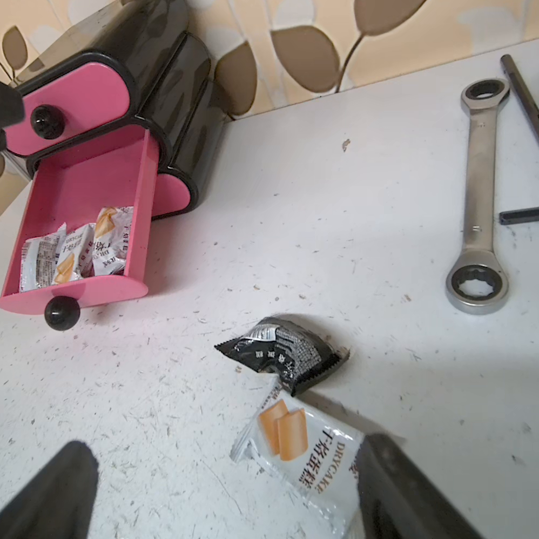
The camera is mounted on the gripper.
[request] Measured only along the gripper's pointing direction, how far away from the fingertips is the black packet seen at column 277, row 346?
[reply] About 12.8 centimetres.
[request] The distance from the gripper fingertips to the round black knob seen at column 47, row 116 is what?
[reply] About 35.4 centimetres.
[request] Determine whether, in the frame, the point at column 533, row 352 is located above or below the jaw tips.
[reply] Above.
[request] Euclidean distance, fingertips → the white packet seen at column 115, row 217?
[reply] About 28.5 centimetres.
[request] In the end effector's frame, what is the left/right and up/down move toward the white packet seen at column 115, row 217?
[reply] Left: 10.2 centimetres, down: 3.7 centimetres.
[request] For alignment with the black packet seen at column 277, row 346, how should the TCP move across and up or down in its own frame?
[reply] Right: 3.8 centimetres, down: 7.0 centimetres.
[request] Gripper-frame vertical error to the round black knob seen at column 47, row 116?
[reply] Up: 4.4 centimetres.
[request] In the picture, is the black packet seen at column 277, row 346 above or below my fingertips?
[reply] Above.
